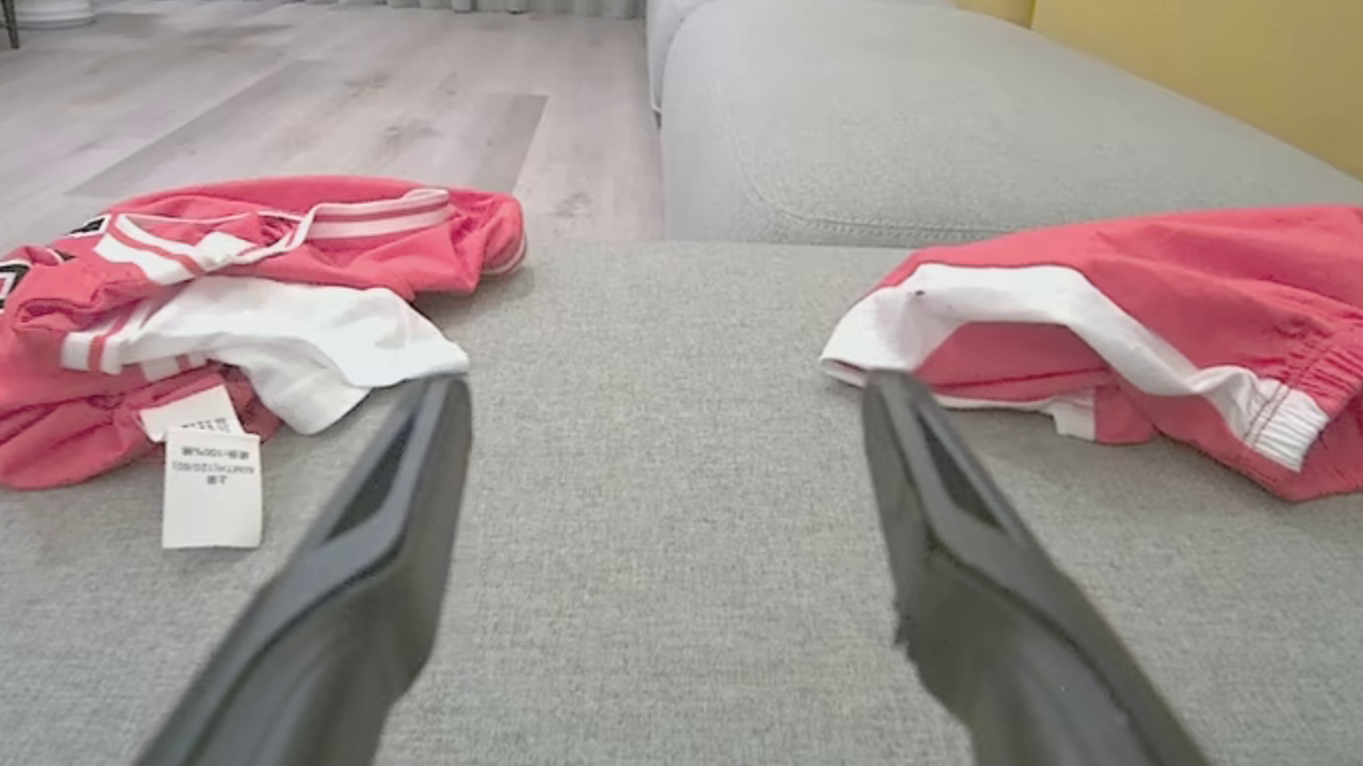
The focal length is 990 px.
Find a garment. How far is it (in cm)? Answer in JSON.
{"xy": [238, 285], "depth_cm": 33.1}
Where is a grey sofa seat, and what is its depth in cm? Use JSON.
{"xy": [876, 123], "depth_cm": 81.7}
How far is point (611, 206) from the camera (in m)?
1.70
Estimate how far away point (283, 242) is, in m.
0.36
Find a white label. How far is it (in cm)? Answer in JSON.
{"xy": [212, 462], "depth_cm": 27.2}
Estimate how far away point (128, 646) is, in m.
0.24
